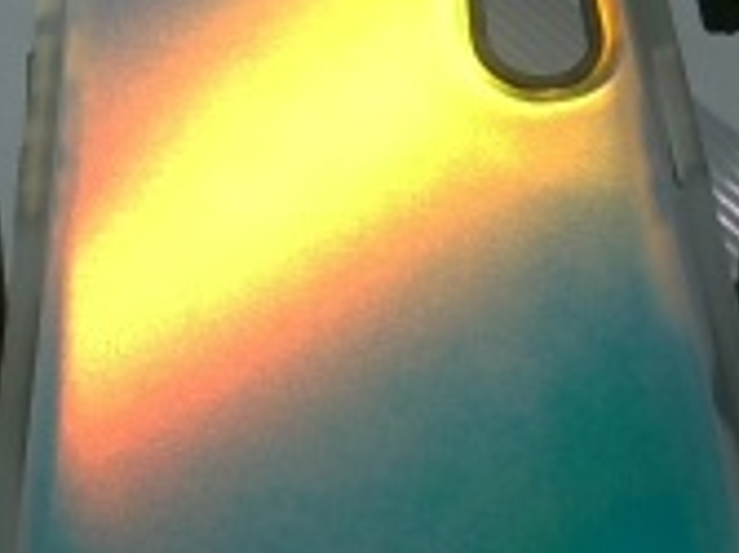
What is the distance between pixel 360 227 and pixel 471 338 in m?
0.014

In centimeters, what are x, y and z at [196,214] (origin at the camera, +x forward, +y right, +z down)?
(8.9, -1.6, -0.6)

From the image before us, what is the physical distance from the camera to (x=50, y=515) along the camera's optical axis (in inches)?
3.15

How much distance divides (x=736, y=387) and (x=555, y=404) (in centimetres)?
1.6

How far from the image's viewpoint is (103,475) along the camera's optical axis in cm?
8.1

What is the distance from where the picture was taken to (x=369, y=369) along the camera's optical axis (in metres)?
0.085

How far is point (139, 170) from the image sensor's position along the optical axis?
0.090m

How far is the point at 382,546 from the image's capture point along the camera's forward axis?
8.0 centimetres

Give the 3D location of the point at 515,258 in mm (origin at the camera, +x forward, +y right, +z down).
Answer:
(89, 13, -2)

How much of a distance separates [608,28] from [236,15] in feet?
0.121

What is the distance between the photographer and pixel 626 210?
3.58 inches

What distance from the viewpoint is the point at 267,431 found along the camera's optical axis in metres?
0.083

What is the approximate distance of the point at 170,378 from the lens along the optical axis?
8.4 centimetres

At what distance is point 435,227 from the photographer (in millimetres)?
89

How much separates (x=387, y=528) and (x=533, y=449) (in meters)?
0.014

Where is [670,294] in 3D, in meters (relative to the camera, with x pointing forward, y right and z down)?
(0.089, 0.026, 0.001)

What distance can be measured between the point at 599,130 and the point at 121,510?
5.6 centimetres
